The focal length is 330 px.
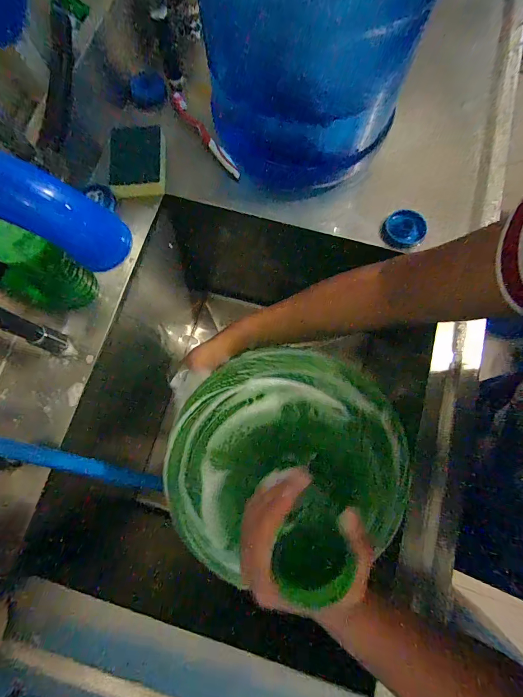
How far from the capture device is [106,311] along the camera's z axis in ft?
1.498

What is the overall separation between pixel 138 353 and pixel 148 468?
0.157m

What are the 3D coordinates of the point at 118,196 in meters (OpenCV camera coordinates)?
(-0.206, -0.219, 0.472)

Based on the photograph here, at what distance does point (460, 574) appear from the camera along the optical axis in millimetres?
344

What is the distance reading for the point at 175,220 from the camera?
0.481 m

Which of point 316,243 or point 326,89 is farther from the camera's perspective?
point 316,243

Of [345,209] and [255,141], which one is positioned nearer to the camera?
[255,141]

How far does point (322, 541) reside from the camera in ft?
0.799

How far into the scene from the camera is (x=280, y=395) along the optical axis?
0.988 feet

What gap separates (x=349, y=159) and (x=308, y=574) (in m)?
0.463

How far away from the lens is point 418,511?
1.259 ft

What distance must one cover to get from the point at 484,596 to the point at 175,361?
1.432ft

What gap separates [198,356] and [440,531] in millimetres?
357

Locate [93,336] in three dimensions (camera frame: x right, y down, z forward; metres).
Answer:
(-0.230, -0.016, 0.450)

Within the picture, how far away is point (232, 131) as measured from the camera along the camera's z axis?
418mm

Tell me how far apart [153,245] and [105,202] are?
0.086 m

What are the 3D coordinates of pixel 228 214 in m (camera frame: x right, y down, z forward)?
(-0.048, -0.194, 0.475)

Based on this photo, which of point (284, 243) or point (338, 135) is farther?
point (284, 243)

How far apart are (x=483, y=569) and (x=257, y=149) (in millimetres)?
557

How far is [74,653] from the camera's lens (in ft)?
1.128

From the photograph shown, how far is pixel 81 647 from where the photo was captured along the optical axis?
35.3 centimetres
